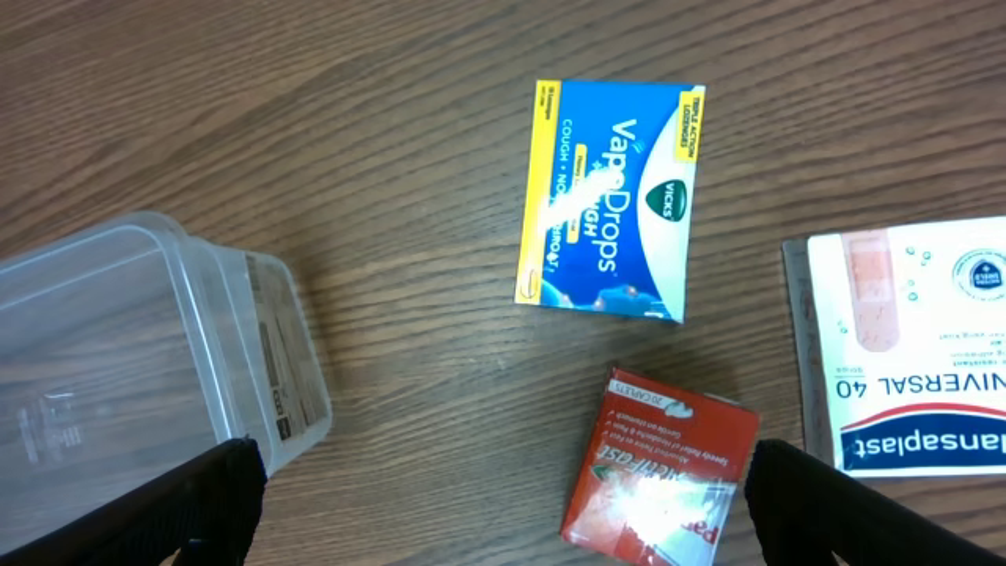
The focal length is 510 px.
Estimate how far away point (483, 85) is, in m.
0.283
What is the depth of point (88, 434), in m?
0.319
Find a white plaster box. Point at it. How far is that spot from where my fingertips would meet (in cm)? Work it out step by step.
Where the fingertips would meet: at (497, 468), depth: about 9.5 cm
White plaster box: at (910, 346), depth: about 21.5 cm
Forward = object depth - fingertip depth = 21.5 - 9.5 = 12.0 cm
Right of the fingertips: about 17.6 cm
Down from the fingertips: about -0.7 cm
Straight-line distance = sqrt(forward^2 + right^2 + down^2) = sqrt(12.0^2 + 17.6^2 + (-0.7)^2) = 21.3 cm
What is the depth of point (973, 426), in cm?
21.0
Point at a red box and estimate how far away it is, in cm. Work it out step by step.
Location: (660, 463)
Edge pixels: (587, 452), (731, 499)
Size in the image = sqrt((731 - 587)^2 + (499 - 452)^2) = 151 px
True size: about 6.7 cm
Depth = focal length * true size / size in the image = 510 * 6.7 / 151 = 22.6 cm
